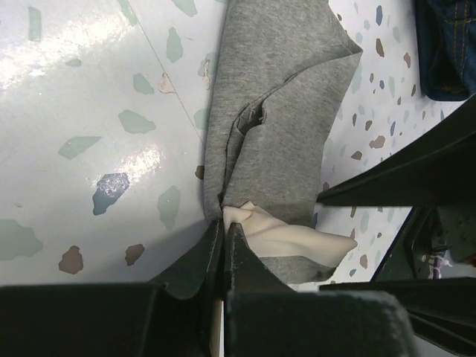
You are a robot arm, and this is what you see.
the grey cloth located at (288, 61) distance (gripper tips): 10.5 centimetres
